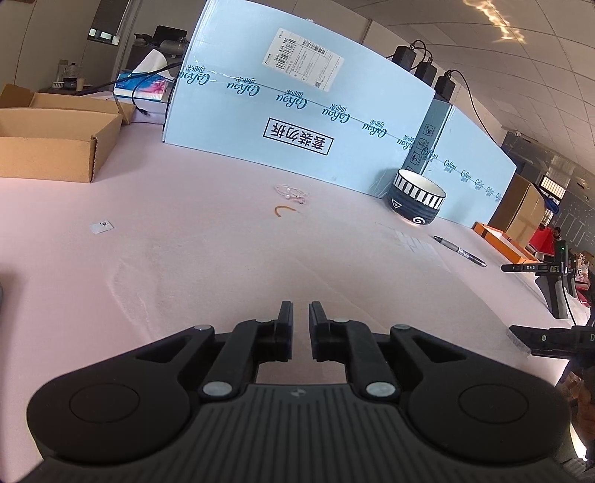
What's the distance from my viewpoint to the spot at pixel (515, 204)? 0.897 meters.
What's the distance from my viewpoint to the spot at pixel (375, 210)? 0.493 meters.
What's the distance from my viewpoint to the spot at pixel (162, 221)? 0.230 meters.
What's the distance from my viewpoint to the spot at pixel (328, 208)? 0.413 meters.
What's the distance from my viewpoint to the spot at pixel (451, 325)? 0.254 meters.
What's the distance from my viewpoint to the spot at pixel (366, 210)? 0.479 meters.
